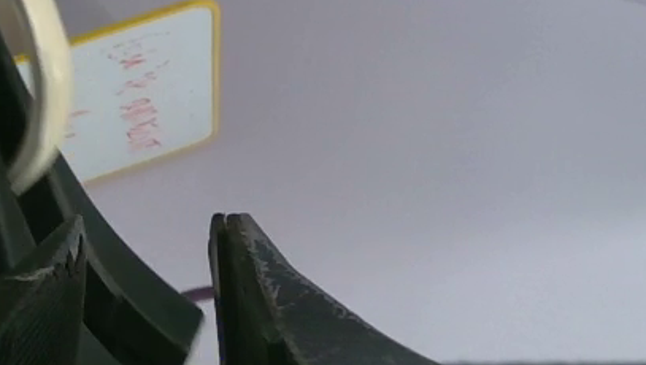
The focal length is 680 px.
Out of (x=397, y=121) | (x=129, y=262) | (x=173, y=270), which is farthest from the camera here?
(x=397, y=121)

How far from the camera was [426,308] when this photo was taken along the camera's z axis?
0.818m

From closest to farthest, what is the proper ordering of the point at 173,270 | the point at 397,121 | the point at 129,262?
1. the point at 129,262
2. the point at 173,270
3. the point at 397,121

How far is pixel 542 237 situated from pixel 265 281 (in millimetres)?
793

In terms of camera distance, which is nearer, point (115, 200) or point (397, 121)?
point (115, 200)

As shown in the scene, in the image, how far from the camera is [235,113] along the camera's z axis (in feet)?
2.727

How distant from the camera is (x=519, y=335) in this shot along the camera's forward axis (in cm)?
82.8

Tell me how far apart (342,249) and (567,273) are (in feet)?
0.841

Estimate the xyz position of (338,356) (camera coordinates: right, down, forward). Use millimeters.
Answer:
(1, 19, 78)

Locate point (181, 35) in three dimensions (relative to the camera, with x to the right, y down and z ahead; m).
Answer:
(-0.113, -0.117, 0.530)

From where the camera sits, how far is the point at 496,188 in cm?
85.9

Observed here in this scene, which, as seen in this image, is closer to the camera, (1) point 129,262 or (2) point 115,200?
(1) point 129,262

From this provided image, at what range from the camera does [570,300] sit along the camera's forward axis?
84.4 centimetres

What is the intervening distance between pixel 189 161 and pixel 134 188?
0.074 metres

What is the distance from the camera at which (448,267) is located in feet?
2.730

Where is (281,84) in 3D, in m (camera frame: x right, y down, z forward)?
(-0.053, -0.121, 0.847)

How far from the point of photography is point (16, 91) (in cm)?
16.4

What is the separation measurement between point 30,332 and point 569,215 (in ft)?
2.756

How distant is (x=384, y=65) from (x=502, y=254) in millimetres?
261

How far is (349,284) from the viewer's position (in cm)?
81.1

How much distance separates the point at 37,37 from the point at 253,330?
91mm

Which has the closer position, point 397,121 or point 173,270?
point 173,270

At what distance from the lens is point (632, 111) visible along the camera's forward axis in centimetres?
90.4
